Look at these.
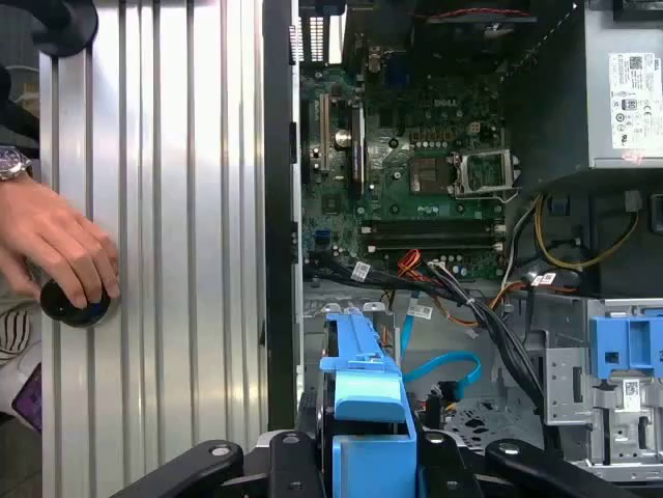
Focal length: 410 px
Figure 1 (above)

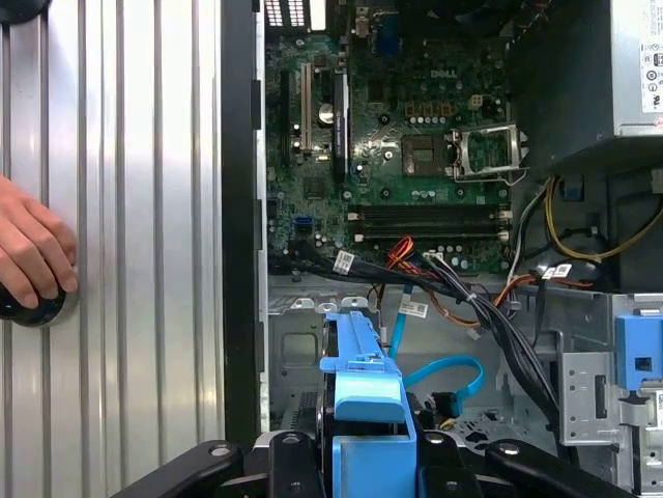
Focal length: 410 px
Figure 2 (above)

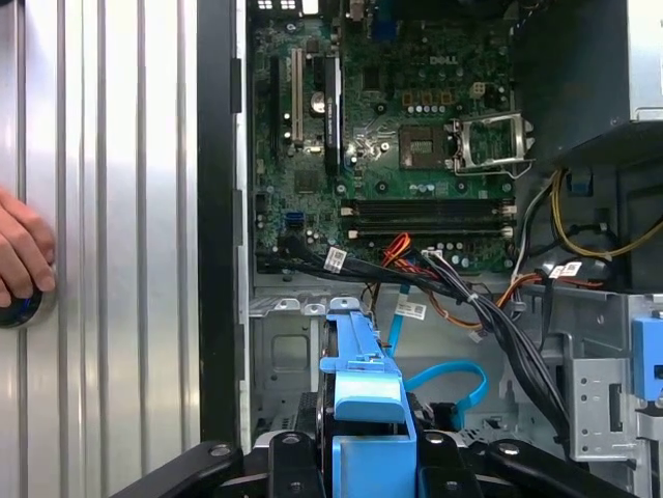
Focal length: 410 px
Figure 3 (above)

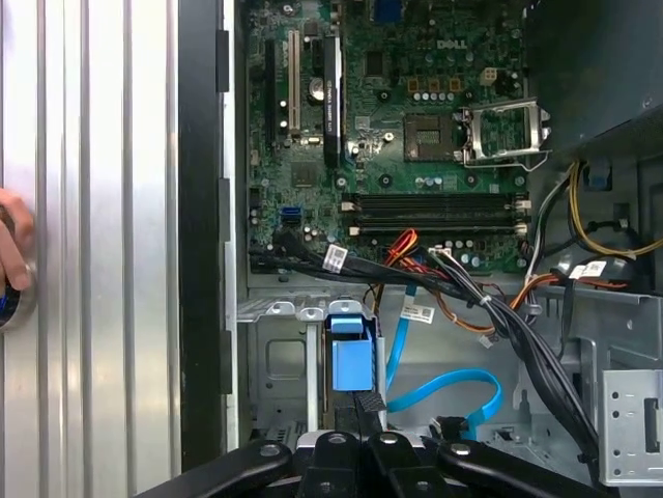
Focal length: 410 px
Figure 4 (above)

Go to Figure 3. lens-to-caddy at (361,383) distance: 11.6 centimetres
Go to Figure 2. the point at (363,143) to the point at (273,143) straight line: 9.1 centimetres
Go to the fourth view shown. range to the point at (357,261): 28.4 centimetres
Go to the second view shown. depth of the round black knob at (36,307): 38.2 centimetres
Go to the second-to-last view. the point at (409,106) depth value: 38.8 centimetres
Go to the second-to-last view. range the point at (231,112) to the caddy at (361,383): 17.4 centimetres
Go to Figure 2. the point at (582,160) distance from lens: 33.6 centimetres
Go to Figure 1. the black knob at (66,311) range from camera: 42.7 centimetres
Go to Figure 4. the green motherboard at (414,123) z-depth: 36.0 centimetres
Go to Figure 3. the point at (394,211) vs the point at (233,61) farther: the point at (394,211)
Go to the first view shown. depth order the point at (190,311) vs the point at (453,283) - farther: the point at (190,311)
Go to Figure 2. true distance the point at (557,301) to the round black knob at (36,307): 46.1 centimetres
